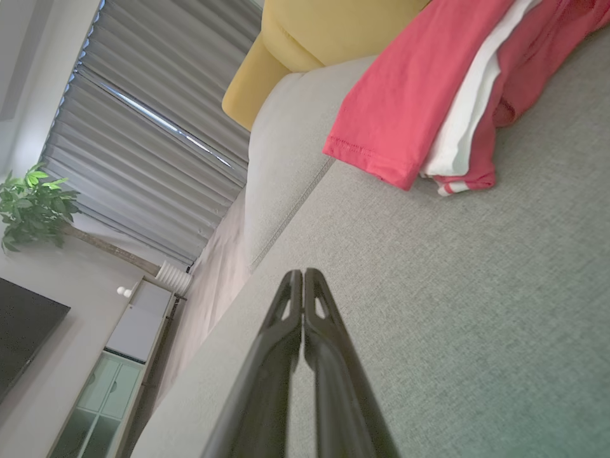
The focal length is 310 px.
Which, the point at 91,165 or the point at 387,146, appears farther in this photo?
the point at 91,165

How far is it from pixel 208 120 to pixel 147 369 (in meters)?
2.578

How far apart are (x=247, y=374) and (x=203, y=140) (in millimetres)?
3841

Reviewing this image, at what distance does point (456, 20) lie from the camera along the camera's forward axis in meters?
0.212

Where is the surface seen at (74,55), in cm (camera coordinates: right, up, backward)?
(-224.8, 170.0, -306.2)

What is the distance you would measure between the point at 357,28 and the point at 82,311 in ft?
10.077

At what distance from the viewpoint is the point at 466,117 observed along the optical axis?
178mm

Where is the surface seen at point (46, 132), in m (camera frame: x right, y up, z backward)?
(-2.751, 1.027, -3.281)

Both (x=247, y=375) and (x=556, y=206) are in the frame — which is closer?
(x=247, y=375)

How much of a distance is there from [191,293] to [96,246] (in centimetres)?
116.2

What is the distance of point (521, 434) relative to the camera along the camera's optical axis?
11.3cm

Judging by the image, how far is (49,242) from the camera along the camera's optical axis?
9.979ft

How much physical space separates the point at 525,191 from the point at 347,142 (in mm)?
152

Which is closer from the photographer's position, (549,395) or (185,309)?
(549,395)

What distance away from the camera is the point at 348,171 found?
359mm

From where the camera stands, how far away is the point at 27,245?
2844 millimetres

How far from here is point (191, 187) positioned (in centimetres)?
378.5

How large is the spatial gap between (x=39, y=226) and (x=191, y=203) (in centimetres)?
152.5

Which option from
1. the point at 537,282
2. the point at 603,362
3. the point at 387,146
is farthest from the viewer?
the point at 387,146

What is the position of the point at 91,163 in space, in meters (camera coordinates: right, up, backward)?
(-2.423, 0.746, -3.527)

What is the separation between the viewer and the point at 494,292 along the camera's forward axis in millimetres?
148

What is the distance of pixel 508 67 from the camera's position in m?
0.173

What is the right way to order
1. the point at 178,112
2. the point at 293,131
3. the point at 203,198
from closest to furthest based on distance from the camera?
the point at 293,131
the point at 178,112
the point at 203,198
